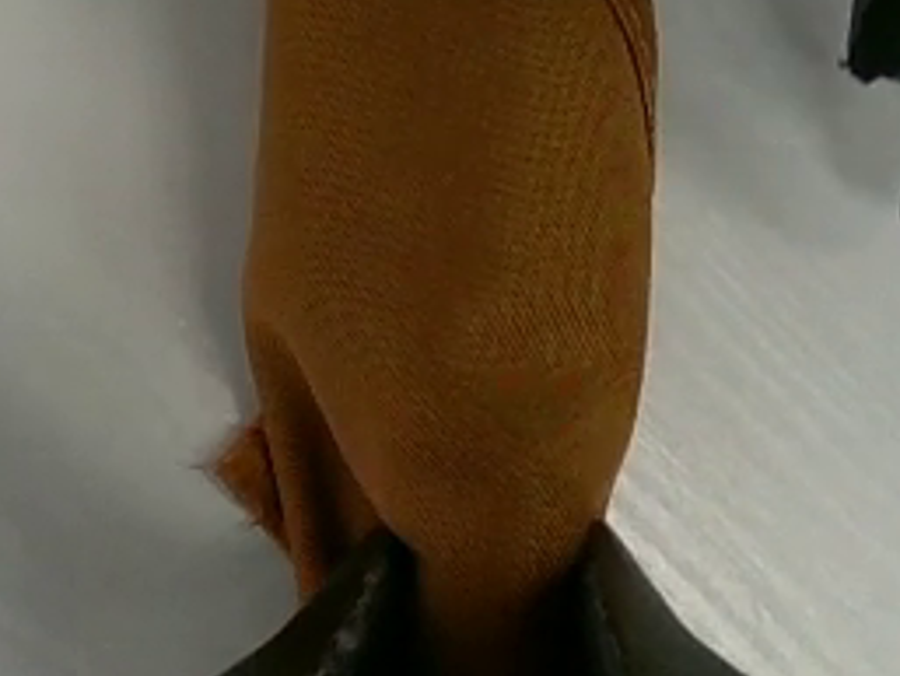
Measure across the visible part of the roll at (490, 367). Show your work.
Real size ≈ 4.1 cm
Endpoints: (251, 356), (640, 374)
Apparent size = sqrt((640 - 251)^2 + (374 - 356)^2) = 389 px
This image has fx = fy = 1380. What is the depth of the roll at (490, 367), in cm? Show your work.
Depth = focal length * real size / apparent size = 1380 * 4.1 / 389 = 14.5 cm
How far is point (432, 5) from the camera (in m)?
0.14
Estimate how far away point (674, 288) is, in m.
0.17
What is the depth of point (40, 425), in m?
0.14
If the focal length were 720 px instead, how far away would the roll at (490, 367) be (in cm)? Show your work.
Depth = focal length * real size / apparent size = 720 * 4.1 / 389 = 7.6 cm
